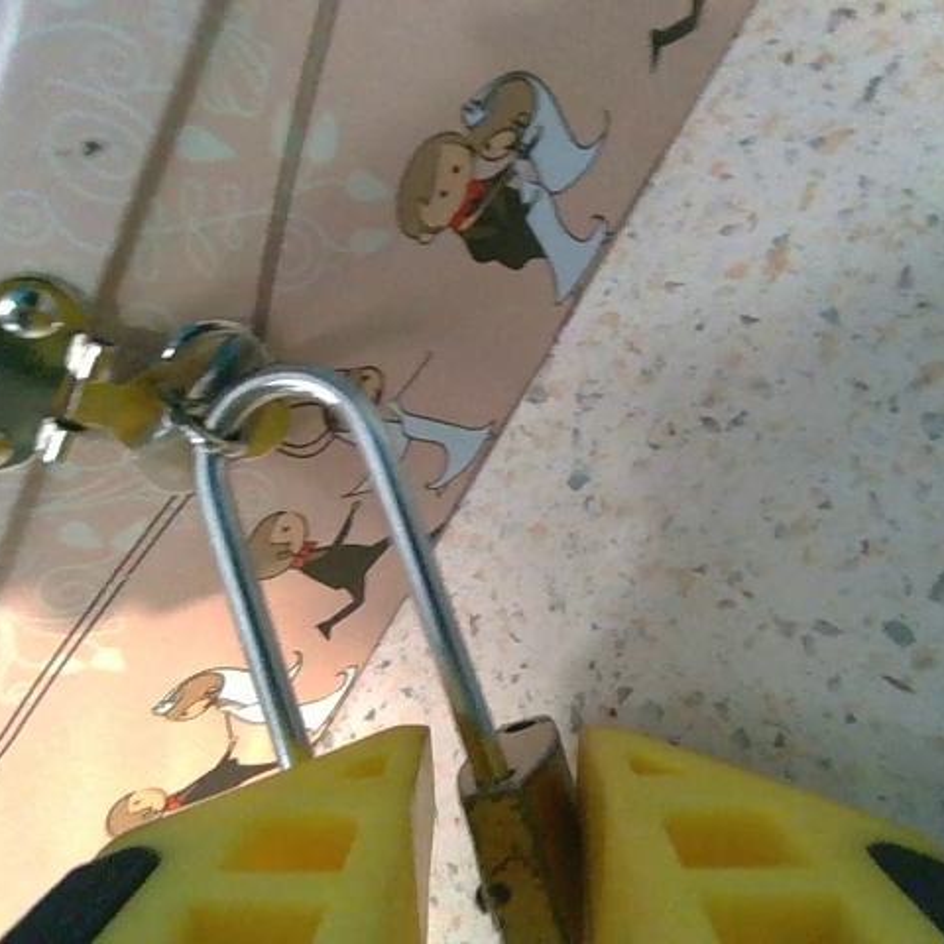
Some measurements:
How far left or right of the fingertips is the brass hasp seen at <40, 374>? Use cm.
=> Left: 5.0 cm.
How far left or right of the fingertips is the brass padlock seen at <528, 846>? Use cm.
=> Right: 0.2 cm.
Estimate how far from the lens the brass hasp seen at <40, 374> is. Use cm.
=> 8.1 cm.
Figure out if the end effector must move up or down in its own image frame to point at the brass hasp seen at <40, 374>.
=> Up.
